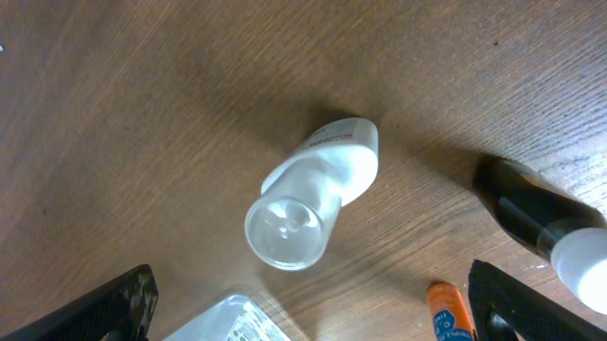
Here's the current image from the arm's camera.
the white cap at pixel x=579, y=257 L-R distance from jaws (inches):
4.4 to the right
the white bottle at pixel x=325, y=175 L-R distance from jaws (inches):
0.4 to the right
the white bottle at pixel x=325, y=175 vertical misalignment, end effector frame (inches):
0.6 up
